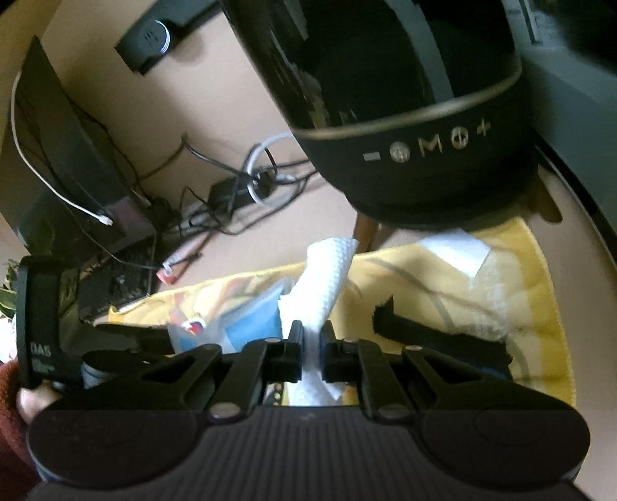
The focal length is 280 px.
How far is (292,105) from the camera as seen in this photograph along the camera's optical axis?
0.170 m

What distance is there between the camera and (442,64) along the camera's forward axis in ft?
0.372

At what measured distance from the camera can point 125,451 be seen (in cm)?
3.6

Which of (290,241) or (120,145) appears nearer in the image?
(290,241)

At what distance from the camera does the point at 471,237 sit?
0.219 meters

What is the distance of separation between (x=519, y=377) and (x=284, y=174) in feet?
1.409

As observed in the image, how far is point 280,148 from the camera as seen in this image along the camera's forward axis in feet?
1.428

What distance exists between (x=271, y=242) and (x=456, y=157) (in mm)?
273

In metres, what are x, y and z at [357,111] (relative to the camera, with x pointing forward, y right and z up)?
(0.144, 0.028, 0.083)

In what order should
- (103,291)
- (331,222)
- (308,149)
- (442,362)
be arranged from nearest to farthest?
(442,362) → (308,149) → (331,222) → (103,291)

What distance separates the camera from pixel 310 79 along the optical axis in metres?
0.147

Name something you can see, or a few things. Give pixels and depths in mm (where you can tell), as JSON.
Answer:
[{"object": "black round appliance", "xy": [424, 116], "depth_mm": 127}, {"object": "black strip", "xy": [436, 335], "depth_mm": 179}, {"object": "white paper towel", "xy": [328, 270], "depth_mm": 152}, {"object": "packet", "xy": [251, 324]}]

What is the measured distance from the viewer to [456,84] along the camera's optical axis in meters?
0.116

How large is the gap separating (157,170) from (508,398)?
23.22 inches

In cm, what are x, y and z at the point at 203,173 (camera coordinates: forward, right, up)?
(48.9, -19.0, 16.1)

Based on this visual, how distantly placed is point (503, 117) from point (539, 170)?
171mm

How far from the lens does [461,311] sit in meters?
0.194

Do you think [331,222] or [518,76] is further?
[331,222]
